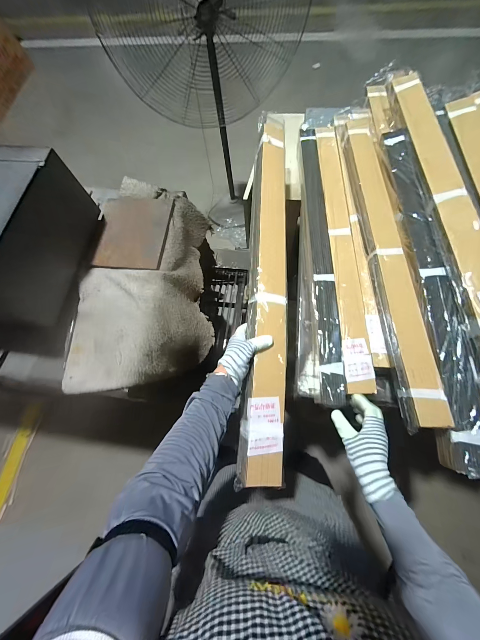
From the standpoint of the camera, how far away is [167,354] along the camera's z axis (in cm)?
56.1

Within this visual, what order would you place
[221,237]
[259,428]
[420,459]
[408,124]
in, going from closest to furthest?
[259,428], [408,124], [420,459], [221,237]

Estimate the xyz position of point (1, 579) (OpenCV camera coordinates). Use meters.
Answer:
(-1.187, 1.291, 1.198)

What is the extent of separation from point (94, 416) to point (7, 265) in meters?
1.522

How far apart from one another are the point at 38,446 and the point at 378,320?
5.959 feet

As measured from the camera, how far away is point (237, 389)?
1.550 feet

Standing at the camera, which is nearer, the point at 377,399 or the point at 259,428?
the point at 259,428

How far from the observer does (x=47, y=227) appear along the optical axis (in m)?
0.471

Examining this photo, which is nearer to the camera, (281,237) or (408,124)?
(281,237)

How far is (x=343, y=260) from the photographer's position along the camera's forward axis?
739mm

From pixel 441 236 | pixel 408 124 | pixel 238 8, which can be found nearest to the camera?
pixel 441 236

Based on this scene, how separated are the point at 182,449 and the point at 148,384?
1.652 m

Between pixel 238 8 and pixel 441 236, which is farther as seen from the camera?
pixel 238 8

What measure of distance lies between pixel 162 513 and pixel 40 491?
5.533ft

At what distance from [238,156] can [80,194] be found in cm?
127.2

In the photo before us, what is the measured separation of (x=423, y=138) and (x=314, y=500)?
107.0 centimetres

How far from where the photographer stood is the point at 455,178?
635mm

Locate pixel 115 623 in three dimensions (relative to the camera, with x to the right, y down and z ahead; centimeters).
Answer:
(-9.7, 23.6, 18.8)

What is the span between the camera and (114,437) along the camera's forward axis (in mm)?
1763

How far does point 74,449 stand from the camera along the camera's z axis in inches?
61.42

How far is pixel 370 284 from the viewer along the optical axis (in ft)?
2.310

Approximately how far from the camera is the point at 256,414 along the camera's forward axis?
0.483 metres

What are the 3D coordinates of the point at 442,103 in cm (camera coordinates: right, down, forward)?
(68.9, -73.7, 81.9)
